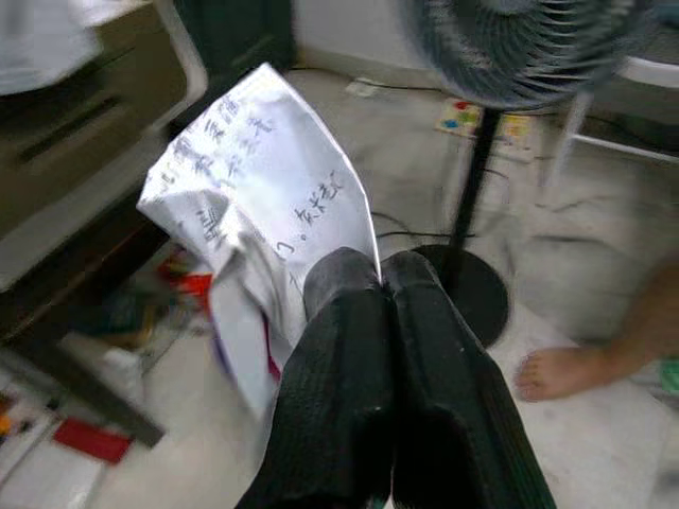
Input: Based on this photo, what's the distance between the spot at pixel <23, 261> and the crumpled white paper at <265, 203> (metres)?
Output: Close to 0.476 metres.
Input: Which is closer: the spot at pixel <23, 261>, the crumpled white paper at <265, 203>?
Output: That would be the crumpled white paper at <265, 203>.
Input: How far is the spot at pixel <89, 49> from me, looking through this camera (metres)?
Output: It's roughly 0.409 metres from the lens.
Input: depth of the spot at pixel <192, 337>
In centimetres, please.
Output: It's about 94.6 centimetres away.
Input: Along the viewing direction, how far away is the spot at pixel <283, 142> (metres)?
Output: 0.124 metres.
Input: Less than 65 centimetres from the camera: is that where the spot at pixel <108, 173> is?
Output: yes
